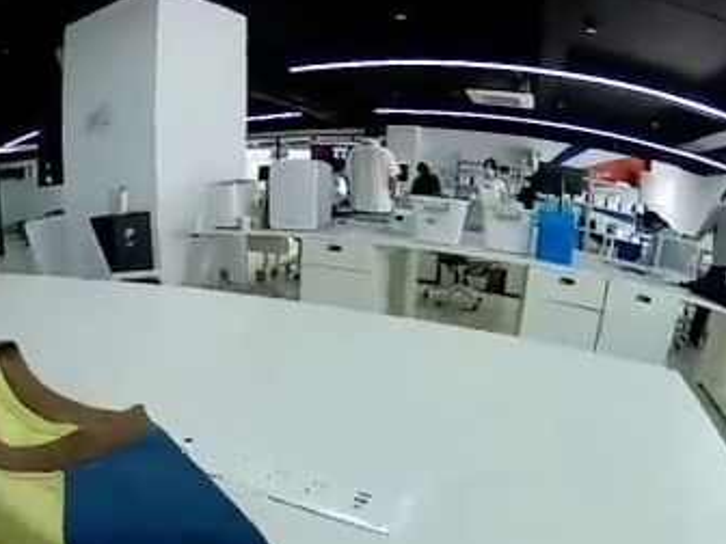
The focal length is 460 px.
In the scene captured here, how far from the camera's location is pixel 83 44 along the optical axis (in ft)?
8.312

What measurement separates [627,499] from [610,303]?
5.760 feet

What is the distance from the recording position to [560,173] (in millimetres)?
5078

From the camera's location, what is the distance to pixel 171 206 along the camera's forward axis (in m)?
2.576

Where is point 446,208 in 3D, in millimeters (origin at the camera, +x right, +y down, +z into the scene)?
(400, -310, 2144)

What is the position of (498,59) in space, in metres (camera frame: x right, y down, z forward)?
(1.481, -2.263, 4.284)

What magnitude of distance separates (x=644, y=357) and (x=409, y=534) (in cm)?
203.1

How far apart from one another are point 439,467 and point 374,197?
379.1cm

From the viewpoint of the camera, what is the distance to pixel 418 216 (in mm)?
2195

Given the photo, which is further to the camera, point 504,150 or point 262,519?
point 504,150

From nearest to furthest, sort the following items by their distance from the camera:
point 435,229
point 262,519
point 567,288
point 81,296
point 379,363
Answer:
point 262,519 → point 379,363 → point 81,296 → point 567,288 → point 435,229

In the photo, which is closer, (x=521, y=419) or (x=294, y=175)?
(x=521, y=419)

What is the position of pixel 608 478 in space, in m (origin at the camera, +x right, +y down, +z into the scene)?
(0.282, 0.203, 0.413)

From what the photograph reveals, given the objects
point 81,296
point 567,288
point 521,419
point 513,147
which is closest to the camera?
point 521,419

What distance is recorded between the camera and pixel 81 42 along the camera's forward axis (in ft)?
8.320

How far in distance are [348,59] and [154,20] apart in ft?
8.824

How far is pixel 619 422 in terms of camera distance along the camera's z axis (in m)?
0.544

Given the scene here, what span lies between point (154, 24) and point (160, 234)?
4.498 feet

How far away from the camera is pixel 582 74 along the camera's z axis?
4112 mm

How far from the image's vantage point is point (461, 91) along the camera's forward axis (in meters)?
5.853

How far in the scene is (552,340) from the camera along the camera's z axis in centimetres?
200.4

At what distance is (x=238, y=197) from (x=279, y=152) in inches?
144.56

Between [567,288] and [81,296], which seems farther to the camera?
[567,288]
